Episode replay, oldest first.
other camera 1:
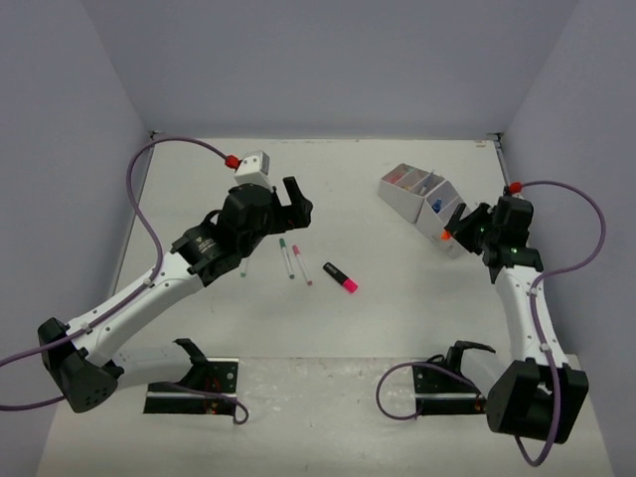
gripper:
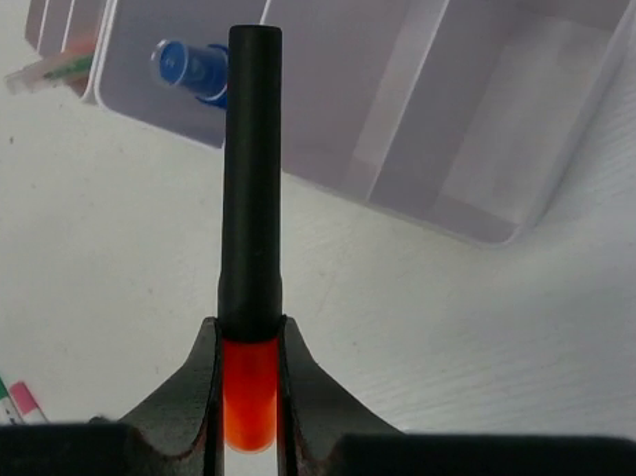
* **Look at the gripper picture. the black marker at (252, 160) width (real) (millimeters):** 13
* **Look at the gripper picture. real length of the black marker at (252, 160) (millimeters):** 101
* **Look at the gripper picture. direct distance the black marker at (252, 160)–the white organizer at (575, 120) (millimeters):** 161
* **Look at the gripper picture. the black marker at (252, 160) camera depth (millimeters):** 121
